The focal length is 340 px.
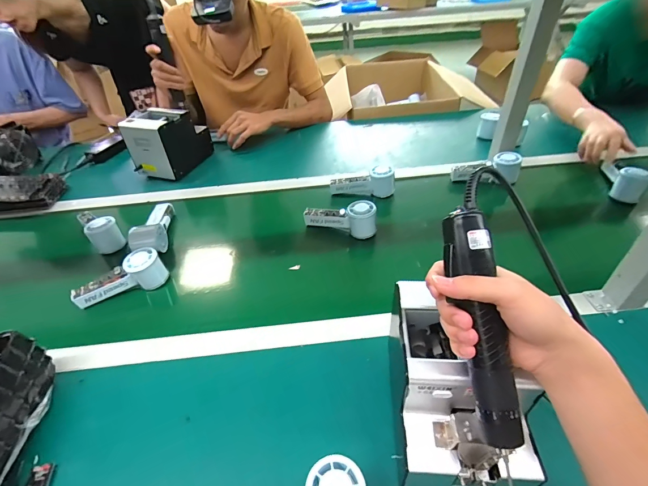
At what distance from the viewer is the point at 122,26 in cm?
103.6

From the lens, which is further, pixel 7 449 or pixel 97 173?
pixel 97 173

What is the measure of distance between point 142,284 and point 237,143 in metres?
0.529

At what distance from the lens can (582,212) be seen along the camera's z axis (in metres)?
0.909

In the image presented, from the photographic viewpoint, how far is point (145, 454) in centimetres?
42.2

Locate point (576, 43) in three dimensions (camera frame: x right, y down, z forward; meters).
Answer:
(0.820, -0.646, 1.108)

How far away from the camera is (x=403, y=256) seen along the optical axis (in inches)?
30.13

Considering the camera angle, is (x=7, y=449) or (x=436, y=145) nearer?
(x=7, y=449)

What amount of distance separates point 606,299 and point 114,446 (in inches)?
28.97

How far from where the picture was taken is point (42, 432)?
43.5 cm

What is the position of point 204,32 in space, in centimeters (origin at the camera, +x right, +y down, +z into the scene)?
(-36.9, -64.9, 105.3)

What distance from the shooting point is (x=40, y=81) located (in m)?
1.166

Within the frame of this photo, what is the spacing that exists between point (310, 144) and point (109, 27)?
700mm

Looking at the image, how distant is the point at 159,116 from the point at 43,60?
630mm

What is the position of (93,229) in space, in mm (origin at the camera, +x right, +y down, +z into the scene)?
(-461, -27, 684)

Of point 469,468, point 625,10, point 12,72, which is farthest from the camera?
point 12,72

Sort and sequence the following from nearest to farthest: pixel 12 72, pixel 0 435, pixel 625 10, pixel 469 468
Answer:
pixel 469 468, pixel 0 435, pixel 625 10, pixel 12 72

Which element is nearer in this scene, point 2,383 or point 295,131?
point 2,383

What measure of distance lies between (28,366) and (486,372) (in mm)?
548

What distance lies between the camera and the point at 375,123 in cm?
113.1

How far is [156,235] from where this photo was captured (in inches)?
26.63

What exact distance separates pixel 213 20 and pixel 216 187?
0.398 m

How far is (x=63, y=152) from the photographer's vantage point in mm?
1080
